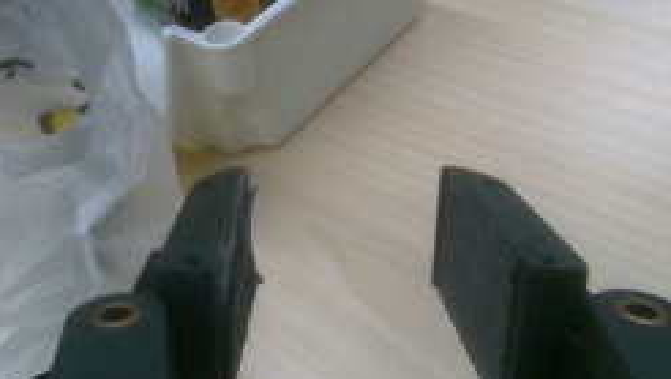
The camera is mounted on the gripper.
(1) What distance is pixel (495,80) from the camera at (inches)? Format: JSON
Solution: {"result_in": 12.7}
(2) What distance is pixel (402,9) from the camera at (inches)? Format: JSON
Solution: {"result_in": 13.3}
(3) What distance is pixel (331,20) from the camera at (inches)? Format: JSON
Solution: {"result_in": 11.0}
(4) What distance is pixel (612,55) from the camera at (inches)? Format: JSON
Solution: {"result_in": 12.9}
